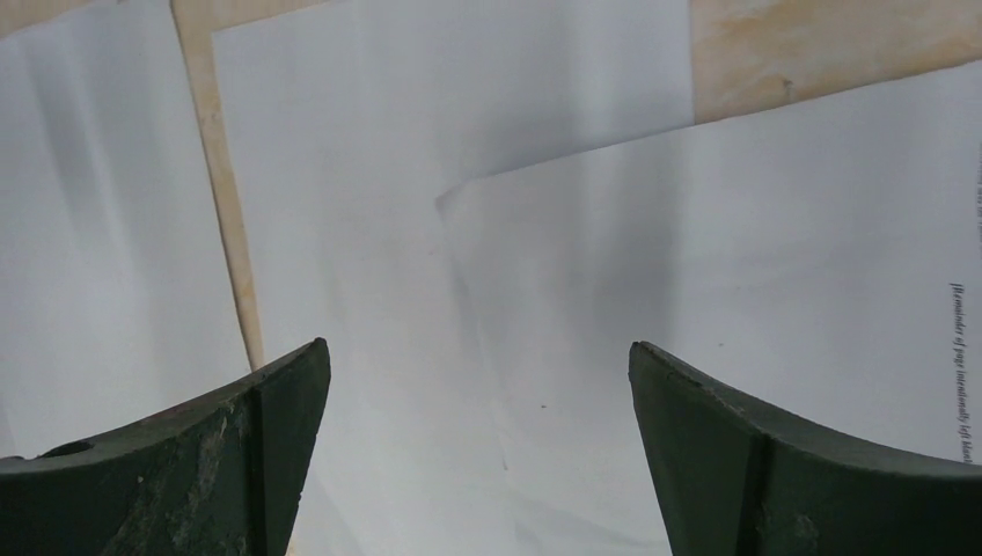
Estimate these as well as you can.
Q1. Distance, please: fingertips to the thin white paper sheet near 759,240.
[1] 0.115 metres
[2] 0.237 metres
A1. 1

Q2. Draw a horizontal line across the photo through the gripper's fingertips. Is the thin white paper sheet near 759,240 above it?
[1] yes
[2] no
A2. 1

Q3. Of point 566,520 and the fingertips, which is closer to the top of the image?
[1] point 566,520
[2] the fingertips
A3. 2

